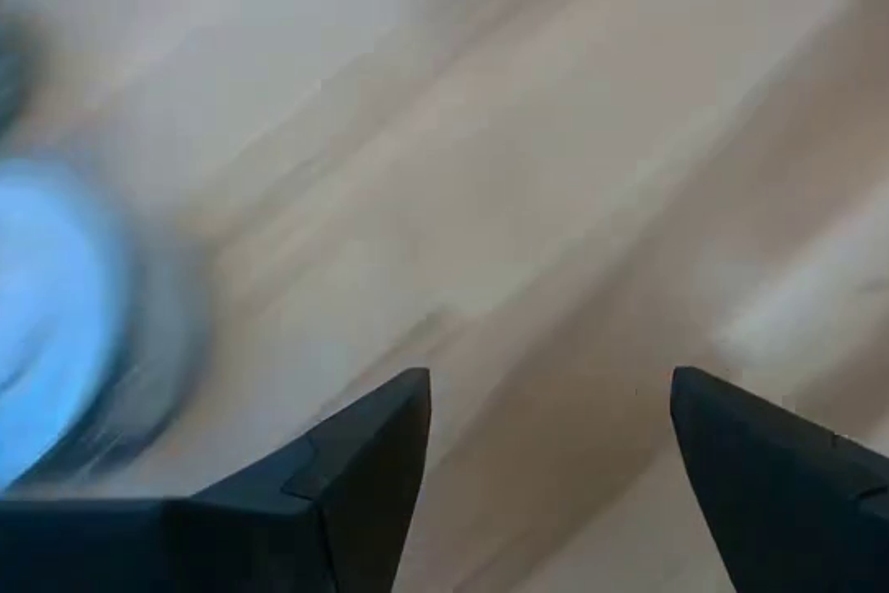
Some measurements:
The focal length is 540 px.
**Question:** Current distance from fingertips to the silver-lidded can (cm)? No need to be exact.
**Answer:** 13 centimeters.

